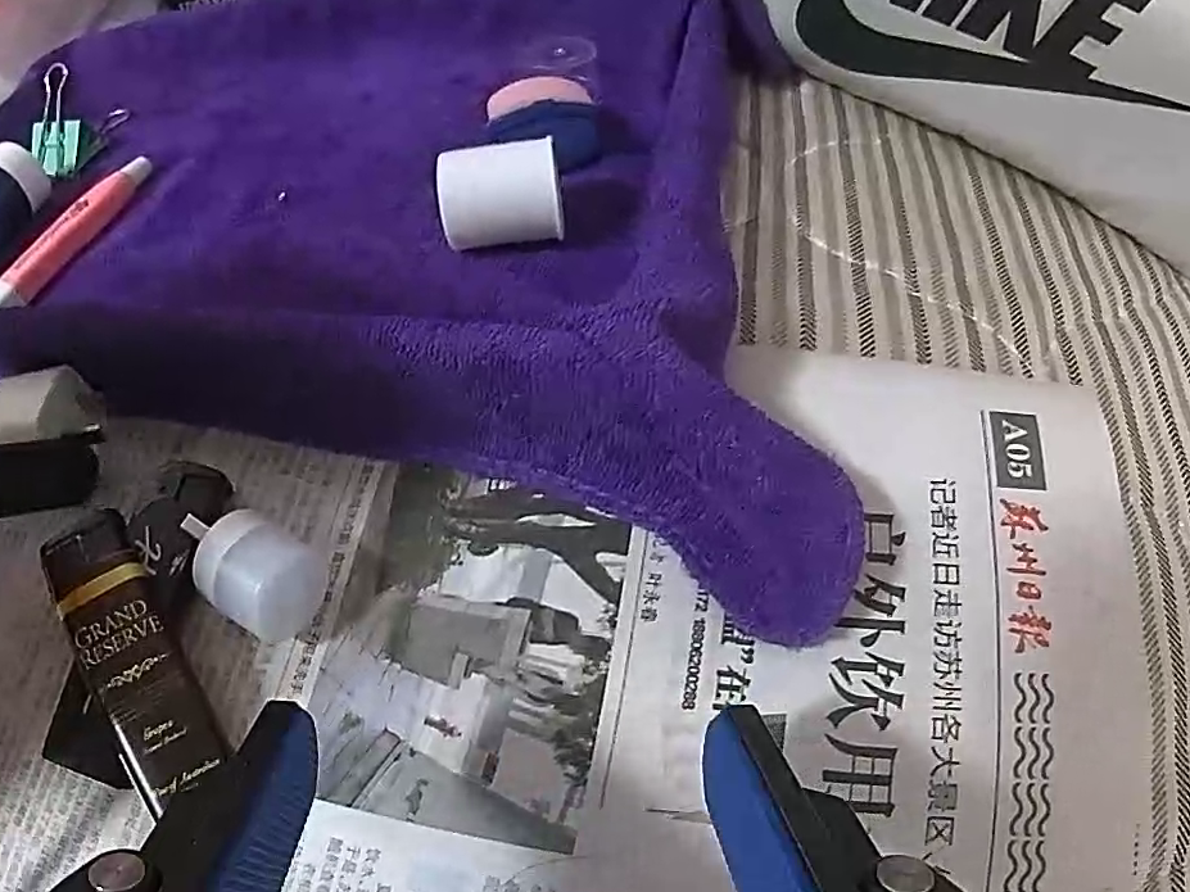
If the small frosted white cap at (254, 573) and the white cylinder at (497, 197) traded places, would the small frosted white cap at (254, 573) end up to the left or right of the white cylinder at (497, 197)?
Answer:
right
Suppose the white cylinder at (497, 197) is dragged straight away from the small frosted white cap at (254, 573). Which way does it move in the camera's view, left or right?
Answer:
right
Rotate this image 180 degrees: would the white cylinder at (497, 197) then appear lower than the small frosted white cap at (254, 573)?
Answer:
yes
